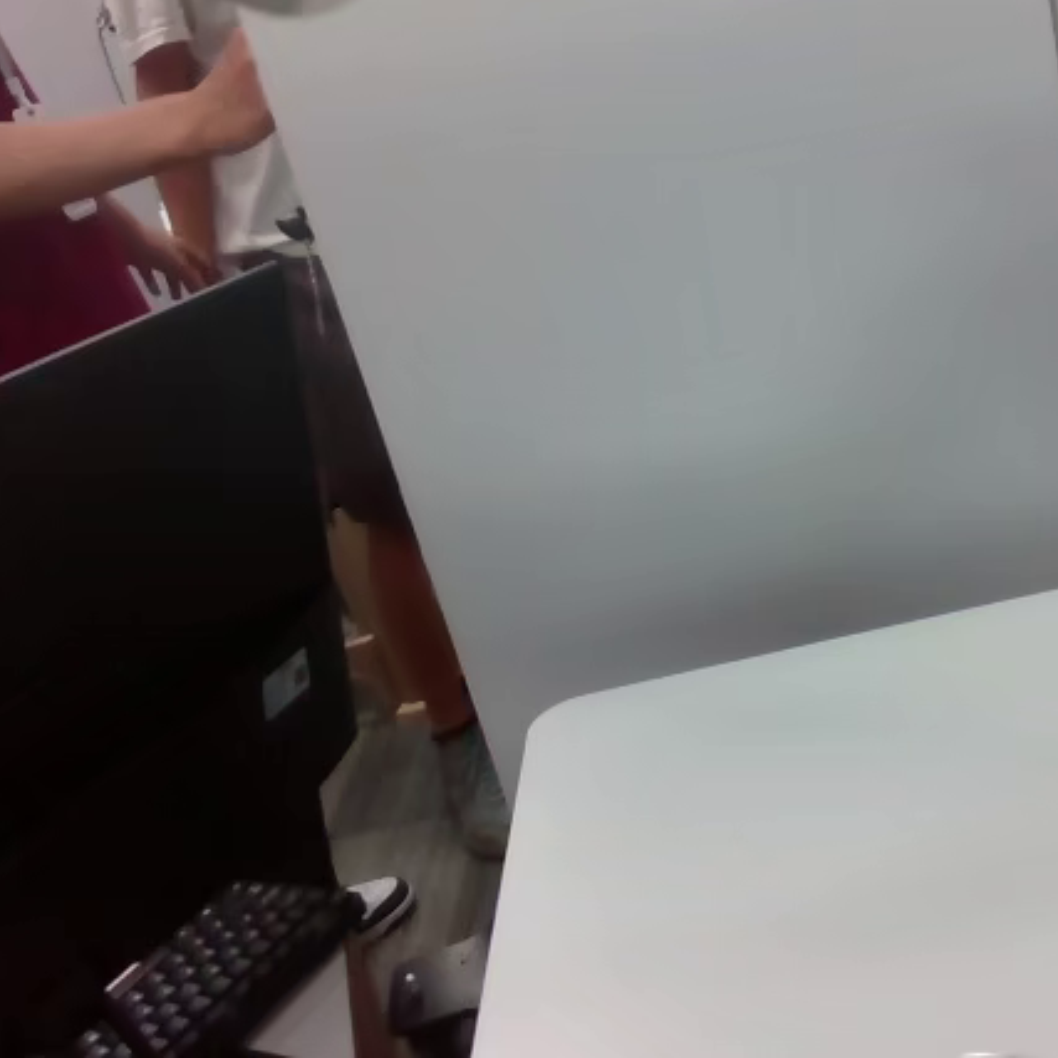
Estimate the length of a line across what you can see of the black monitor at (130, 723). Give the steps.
True size ≈ 36.9 cm
Edges: (130, 325), (130, 960)
Apparent size = 960 - 325 = 635 px
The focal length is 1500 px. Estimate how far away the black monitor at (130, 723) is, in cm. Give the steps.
Depth = focal length · true size / apparent size = 1500 · 36.9 / 635 = 87.2 cm
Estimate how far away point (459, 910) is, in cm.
188.1
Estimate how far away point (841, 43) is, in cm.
73.2
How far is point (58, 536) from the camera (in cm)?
78.5
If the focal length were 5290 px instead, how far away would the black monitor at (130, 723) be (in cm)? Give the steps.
Depth = focal length · true size / apparent size = 5290 · 36.9 / 635 = 307.4 cm
